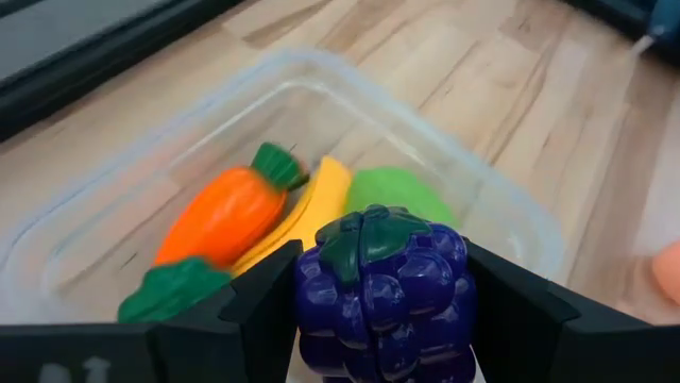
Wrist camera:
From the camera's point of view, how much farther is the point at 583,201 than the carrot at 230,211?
9.0 centimeters
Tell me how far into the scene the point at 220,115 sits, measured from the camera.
23.4 centimeters
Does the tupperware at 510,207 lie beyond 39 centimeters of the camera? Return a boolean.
false
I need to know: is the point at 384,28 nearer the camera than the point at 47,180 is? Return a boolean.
false
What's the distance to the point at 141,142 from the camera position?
21.5 centimeters
